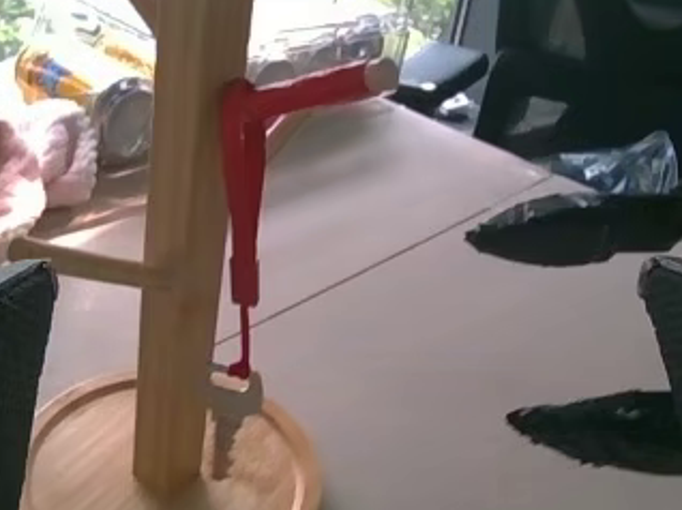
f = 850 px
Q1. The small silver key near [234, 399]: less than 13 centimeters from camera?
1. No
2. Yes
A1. 1.

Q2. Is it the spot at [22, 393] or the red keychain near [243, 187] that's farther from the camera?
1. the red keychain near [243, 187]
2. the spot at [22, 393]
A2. 1.

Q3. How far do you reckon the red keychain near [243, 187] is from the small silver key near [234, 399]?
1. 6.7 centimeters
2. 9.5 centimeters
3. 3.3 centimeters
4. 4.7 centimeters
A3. 2.

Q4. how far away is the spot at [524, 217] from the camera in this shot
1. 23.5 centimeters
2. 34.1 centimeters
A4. 2.

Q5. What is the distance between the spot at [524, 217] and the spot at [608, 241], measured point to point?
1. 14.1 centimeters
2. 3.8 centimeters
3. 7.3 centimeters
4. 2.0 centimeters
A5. 2.

